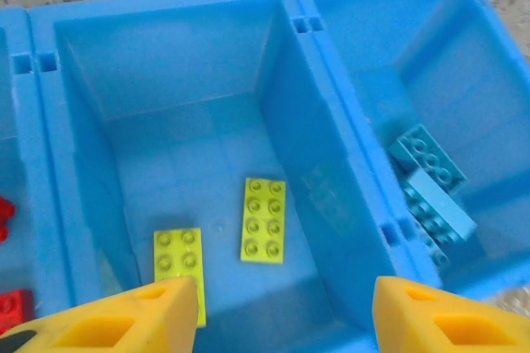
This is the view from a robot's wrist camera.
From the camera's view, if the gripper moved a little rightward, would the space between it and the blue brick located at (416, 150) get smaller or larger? smaller
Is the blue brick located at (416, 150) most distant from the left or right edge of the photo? left
